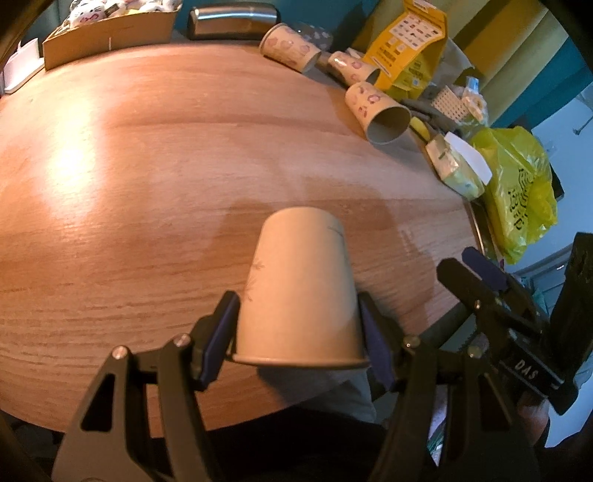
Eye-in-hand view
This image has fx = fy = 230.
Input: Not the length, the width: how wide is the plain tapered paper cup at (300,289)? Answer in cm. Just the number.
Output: 5.4
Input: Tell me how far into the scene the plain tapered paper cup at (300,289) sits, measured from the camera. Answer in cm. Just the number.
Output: 9.4
